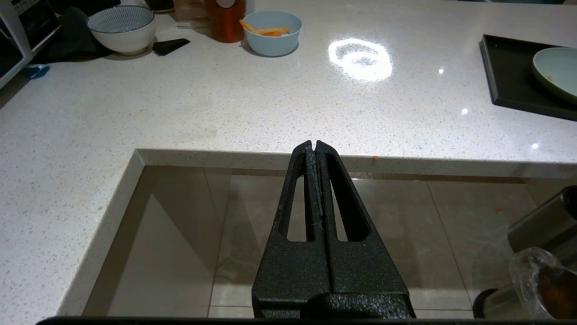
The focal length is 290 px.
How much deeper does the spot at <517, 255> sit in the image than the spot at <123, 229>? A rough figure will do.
56 centimeters.
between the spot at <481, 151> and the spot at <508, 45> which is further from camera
The spot at <508, 45>.
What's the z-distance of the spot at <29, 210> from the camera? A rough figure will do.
34 centimeters.
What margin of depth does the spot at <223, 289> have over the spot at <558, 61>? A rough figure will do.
55 centimeters.
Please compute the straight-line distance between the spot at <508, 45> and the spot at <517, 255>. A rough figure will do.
72 centimeters.
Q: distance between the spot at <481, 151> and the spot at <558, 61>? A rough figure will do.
36 centimeters.
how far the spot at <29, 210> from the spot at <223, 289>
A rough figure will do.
92 centimeters.
